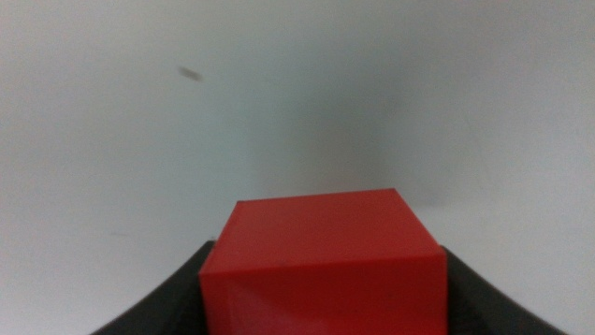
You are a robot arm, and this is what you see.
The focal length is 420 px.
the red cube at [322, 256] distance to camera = 8.6 cm
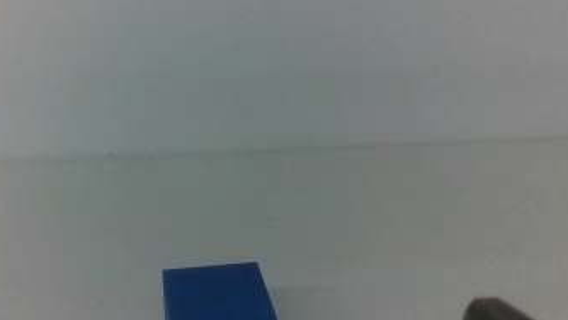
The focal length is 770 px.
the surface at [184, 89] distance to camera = 61.4 cm
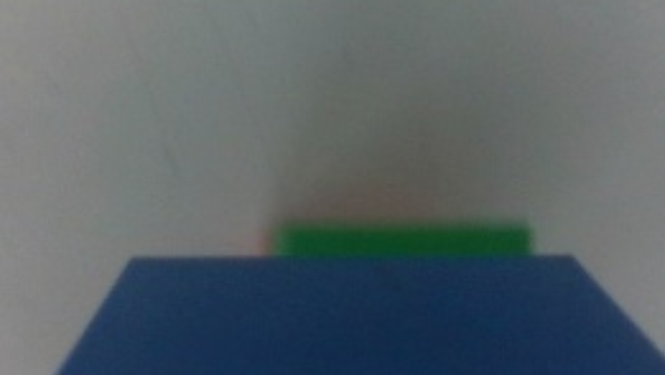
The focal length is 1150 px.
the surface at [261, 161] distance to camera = 31.4 cm
